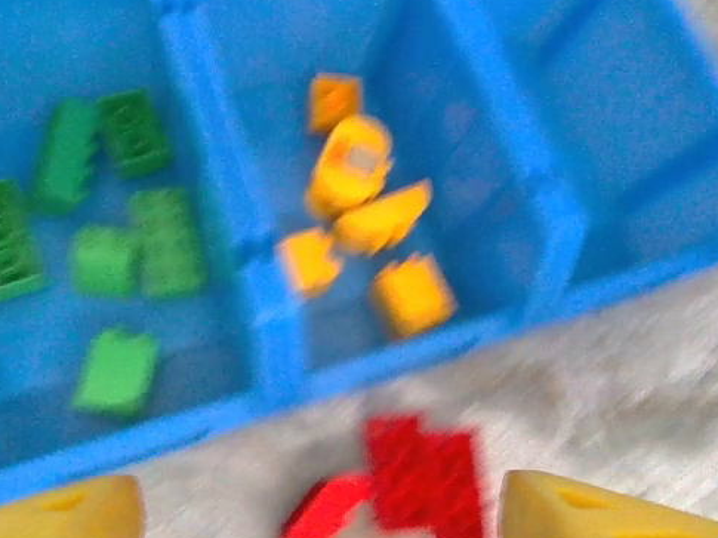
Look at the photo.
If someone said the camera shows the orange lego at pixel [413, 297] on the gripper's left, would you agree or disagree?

disagree

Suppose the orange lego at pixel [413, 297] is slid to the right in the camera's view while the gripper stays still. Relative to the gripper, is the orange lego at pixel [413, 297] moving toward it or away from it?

away from it

